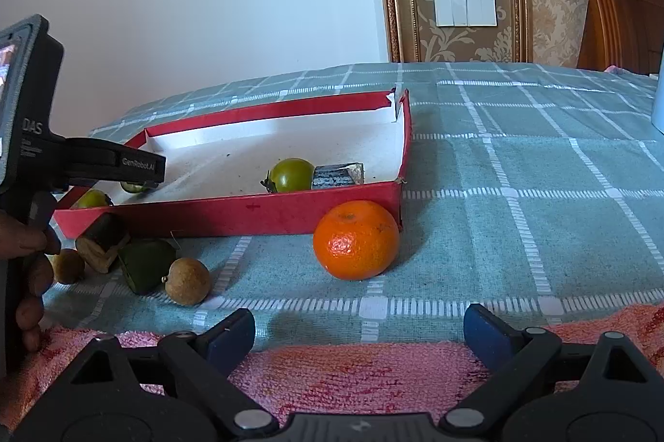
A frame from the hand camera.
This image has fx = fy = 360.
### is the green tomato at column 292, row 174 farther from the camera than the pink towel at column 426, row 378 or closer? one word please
farther

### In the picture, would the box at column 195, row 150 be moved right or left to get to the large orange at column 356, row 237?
right

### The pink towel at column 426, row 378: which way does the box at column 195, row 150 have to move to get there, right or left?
right

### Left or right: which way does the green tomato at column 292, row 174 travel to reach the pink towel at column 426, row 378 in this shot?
right

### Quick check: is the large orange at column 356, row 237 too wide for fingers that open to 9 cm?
no

